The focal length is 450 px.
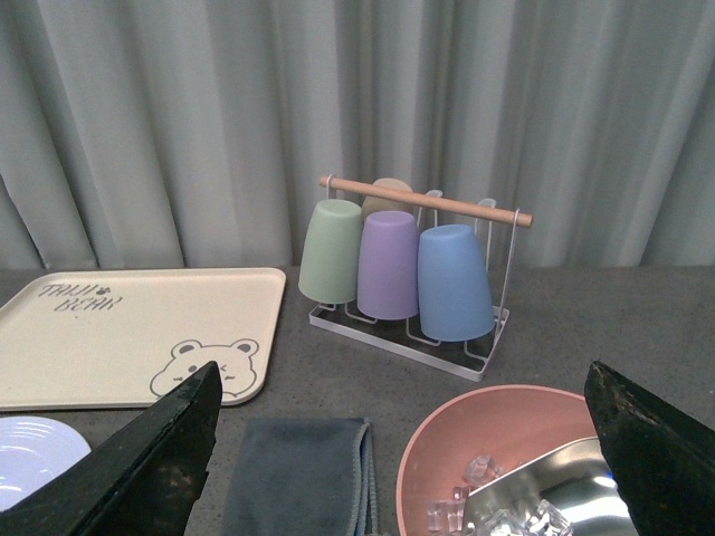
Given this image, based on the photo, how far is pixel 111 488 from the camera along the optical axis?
6.3cm

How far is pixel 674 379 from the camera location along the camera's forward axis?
488 millimetres

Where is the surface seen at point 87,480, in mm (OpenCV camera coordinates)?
(-40, 31, 65)

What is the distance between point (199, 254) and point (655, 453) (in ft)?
2.313

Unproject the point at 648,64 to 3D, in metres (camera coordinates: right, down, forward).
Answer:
(0.384, -0.277, 0.582)

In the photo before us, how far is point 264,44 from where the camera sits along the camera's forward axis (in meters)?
0.566

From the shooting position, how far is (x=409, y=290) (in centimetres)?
47.9

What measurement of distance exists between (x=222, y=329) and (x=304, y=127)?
0.300 meters

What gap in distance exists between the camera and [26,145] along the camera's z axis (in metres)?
0.598

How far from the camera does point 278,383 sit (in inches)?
19.33

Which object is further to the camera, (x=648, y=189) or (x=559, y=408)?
(x=648, y=189)

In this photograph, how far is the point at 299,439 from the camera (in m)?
0.407

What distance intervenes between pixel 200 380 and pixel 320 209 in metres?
0.419

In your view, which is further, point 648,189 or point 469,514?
point 648,189

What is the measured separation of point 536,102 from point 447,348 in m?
0.376

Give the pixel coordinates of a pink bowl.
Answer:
[469, 437]

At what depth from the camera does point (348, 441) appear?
0.399m

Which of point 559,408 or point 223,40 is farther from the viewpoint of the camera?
point 223,40
